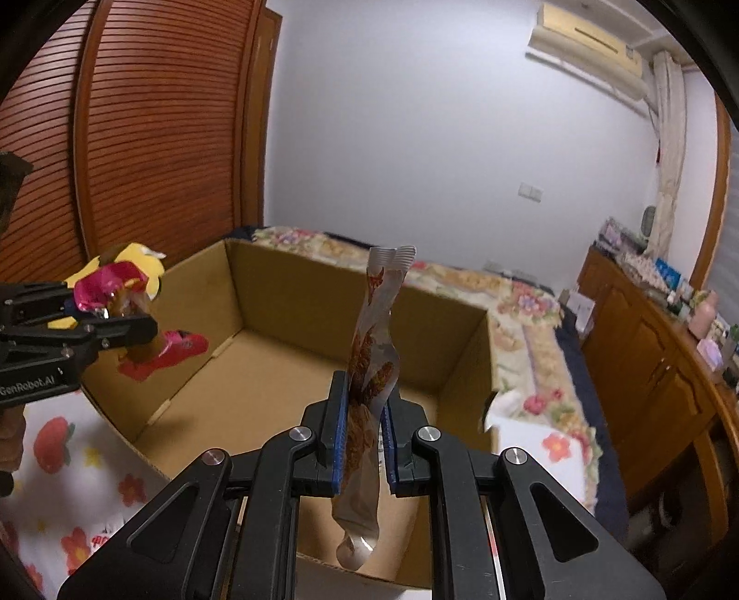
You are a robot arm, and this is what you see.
Which is more close to camera, point (x=460, y=429) or point (x=375, y=156)?
point (x=460, y=429)
Which is more close to camera, point (x=317, y=534) or point (x=544, y=296)?
point (x=317, y=534)
Which is more close to camera, point (x=423, y=305) or point (x=272, y=95)?
point (x=423, y=305)
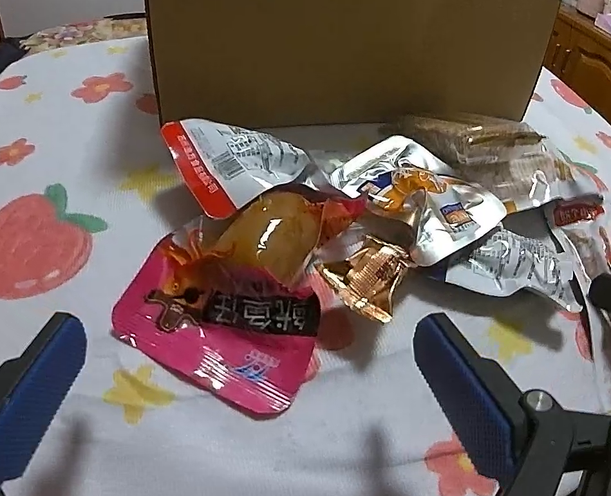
Which is more close to camera, point (x=141, y=150) or point (x=402, y=365)?
point (x=402, y=365)
Which is more close to camera, point (x=479, y=295) or point (x=401, y=365)?
point (x=401, y=365)
Which is more close to camera, point (x=32, y=466) or point (x=7, y=320)?
point (x=32, y=466)
